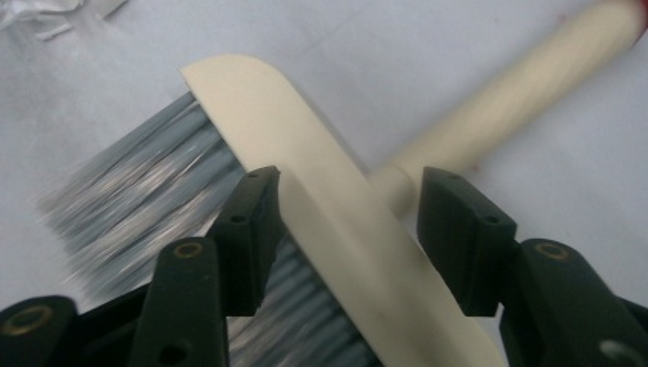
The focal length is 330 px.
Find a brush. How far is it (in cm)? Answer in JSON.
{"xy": [142, 199], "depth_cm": 13.0}
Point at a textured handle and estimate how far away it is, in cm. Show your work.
Position in the image: (605, 29)
Edge pixels: (497, 77), (528, 120)
Span in the image = sqrt((528 - 497)**2 + (120 - 77)**2) = 53 px
Physical span ~ 2.1 cm
Distance = focal length * physical span / span in the image = 330 * 2.1 / 53 = 13.1 cm
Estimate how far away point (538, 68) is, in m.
0.130
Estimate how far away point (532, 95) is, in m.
0.129
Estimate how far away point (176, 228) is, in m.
0.114
